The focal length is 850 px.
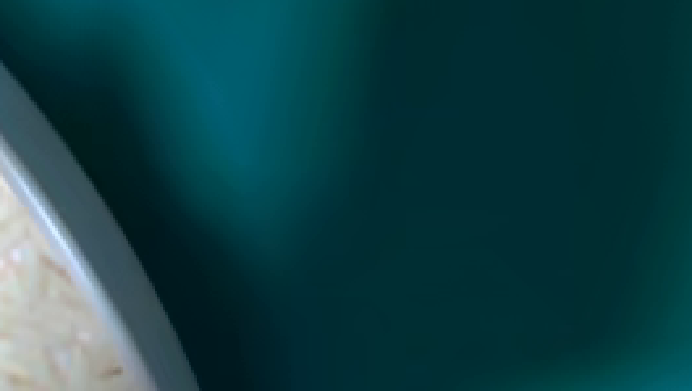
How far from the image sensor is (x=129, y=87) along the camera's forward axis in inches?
3.35

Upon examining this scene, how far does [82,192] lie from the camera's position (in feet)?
0.282

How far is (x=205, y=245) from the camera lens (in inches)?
3.52

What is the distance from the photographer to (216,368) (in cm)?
9.4

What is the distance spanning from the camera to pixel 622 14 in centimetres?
7.7

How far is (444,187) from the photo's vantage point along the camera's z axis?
0.274 feet

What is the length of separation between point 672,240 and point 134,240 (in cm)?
5.3

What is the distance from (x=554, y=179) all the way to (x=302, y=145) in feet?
0.077

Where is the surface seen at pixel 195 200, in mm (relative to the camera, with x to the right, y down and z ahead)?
(-16, 1, 88)

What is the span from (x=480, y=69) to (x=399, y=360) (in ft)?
0.101

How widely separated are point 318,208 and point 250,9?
2.0 centimetres

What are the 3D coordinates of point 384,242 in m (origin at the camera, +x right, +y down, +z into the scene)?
(0.004, 0.005, 0.086)

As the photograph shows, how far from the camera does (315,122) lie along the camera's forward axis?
3.28 inches

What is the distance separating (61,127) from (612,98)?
2.11 inches

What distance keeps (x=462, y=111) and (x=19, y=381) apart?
5.8cm

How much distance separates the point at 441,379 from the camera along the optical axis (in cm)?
9.0

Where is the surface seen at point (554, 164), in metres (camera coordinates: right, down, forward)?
(0.019, -0.003, 0.081)

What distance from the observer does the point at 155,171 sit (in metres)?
0.088
